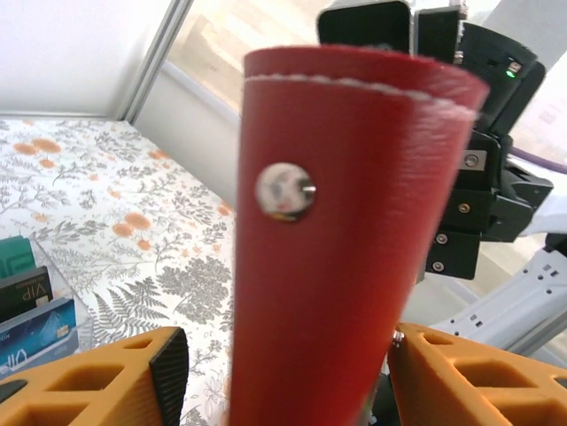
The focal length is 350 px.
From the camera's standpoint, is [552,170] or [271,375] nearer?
[271,375]

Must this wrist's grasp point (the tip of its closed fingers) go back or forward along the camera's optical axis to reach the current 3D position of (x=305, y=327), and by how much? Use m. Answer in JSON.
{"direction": "back", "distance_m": 0.030}

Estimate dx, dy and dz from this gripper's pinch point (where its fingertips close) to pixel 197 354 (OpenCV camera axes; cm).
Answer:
(-10.3, 13.7, 33.0)

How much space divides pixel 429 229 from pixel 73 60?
81.3cm

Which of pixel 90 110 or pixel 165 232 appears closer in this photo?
pixel 165 232

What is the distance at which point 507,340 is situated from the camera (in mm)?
419

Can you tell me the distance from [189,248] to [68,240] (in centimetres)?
18.3

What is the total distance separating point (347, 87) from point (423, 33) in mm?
125

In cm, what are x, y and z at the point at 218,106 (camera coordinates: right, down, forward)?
(-14.8, -25.7, 83.7)

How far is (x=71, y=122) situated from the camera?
0.674m

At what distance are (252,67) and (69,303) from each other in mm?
345

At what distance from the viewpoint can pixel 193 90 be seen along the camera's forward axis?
84.5cm

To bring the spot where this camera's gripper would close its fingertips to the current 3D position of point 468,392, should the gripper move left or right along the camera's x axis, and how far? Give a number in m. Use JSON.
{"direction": "right", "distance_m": 0.030}

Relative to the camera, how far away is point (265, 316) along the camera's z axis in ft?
0.216

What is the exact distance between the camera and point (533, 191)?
10.33 inches

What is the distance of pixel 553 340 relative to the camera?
750 mm

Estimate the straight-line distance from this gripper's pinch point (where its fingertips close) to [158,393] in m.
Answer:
0.034

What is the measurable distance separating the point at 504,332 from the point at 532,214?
229 millimetres

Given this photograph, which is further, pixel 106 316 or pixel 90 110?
pixel 90 110

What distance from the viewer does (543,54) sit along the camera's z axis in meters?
0.656

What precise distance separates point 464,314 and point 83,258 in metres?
0.491

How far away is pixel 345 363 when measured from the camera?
68 mm

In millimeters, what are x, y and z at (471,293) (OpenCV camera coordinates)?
(423, 176, 762)

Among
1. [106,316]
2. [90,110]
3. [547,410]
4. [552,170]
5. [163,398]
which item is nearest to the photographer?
[547,410]

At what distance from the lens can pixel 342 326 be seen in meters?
0.063

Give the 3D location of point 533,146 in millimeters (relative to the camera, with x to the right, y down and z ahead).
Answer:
(493, -129, 669)

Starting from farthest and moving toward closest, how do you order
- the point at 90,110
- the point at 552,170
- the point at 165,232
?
1. the point at 90,110
2. the point at 165,232
3. the point at 552,170
